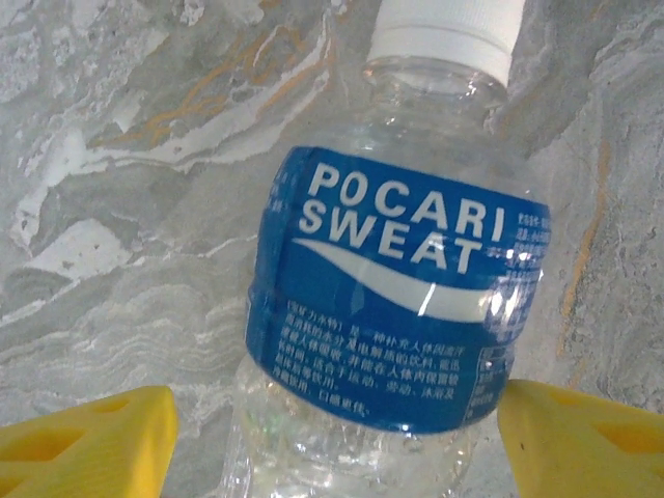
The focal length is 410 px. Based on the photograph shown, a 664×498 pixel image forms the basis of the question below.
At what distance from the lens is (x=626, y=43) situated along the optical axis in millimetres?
116

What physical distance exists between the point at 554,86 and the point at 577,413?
0.307ft

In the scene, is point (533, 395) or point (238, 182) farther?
point (238, 182)

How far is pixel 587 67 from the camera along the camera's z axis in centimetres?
11.8

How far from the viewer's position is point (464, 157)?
7.8 cm

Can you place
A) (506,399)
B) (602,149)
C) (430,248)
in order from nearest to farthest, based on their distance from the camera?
(430,248) → (506,399) → (602,149)

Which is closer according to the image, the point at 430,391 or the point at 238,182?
the point at 430,391

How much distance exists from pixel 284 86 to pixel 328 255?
0.074 meters

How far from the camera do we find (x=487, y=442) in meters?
0.139

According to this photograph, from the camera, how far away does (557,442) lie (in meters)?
0.071

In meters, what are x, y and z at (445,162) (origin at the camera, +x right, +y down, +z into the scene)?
(0.021, -0.016, 0.076)

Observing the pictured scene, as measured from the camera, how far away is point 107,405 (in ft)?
0.262

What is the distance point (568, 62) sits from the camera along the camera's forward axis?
11.8cm

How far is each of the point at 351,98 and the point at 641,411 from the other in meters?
0.105

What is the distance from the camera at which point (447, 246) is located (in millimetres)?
70

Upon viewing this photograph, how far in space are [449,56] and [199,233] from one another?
9.3 centimetres

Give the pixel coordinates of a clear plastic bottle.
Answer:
(389, 312)

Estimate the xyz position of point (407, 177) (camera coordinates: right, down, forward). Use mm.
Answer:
(13, -13, 72)
